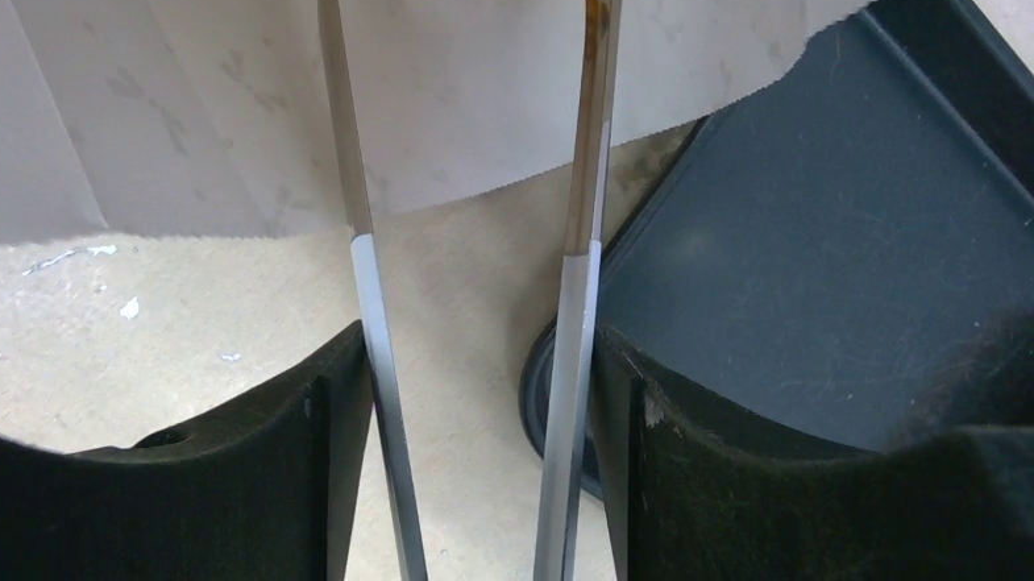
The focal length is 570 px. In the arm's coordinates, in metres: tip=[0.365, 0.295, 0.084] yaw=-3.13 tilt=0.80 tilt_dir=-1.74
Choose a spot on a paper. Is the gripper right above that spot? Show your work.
Paper: pixel (124, 103)
Where the gripper would land: (448, 295)
Error right in the picture ≈ -0.107 m
Error up in the picture ≈ 0.067 m
Picture right, in the arm's axes = (cos(yaw), sin(yaw)) = (cos(-3.13), sin(-3.13)) = (-1.000, -0.012)
Picture up, in the arm's axes = (-sin(yaw), cos(yaw)) = (0.012, -1.000)
Move = error right * picture right + error up * picture up = -0.107 * (-1.000, -0.012) + 0.067 * (0.012, -1.000) = (0.108, -0.066) m
Target = tip + move = (0.365, 0.295) + (0.108, -0.066) = (0.473, 0.229) m
Length of the move = sqrt(0.108^2 + (-0.066)^2) = 0.127 m
Lined up (within 0.02 m)? 0.127 >= 0.02, so no
